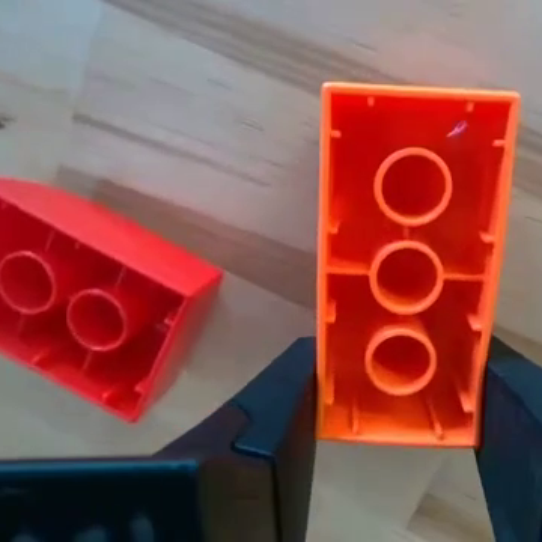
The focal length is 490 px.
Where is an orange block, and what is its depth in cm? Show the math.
Location: (416, 140)
Edge pixels: (403, 443), (421, 88)
Size in pixels = sqrt((421 - 403)**2 + (443 - 88)**2) = 355 px
Real size ~ 6.2 cm
Depth = focal length * real size / size in pixels = 490 * 6.2 / 355 = 8.6 cm
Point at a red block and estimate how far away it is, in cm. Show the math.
Location: (68, 288)
Edge pixels: (26, 365), (107, 212)
Size in pixels = sqrt((107 - 26)**2 + (365 - 212)**2) = 173 px
Real size ~ 3.3 cm
Depth = focal length * real size / size in pixels = 490 * 3.3 / 173 = 9.3 cm
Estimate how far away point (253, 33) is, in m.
0.09
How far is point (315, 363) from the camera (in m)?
0.09
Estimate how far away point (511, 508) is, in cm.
7.5
